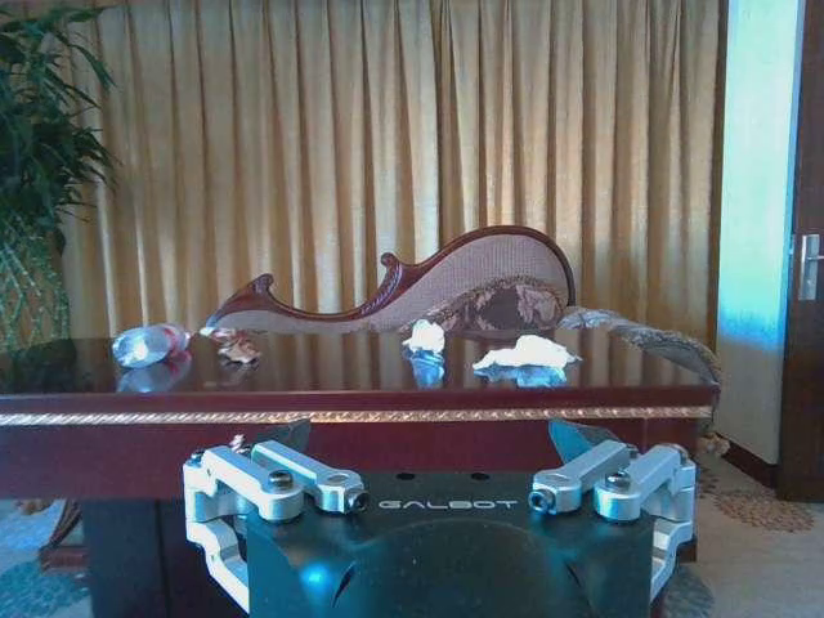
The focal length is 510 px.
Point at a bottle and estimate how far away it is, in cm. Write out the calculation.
Location: (142, 346)
Edge pixels: (148, 325), (155, 362)
Size in the image = √((155 − 148)² + (362 − 325)²) = 38 px
Real size ≈ 6.0 cm
Depth = focal length × real size / size in the image = 510 × 6.0 / 38 = 80.5 cm
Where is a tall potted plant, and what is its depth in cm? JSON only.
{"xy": [53, 155], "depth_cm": 207.1}
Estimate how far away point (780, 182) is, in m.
1.884
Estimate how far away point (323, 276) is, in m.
2.777
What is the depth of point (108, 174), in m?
2.715
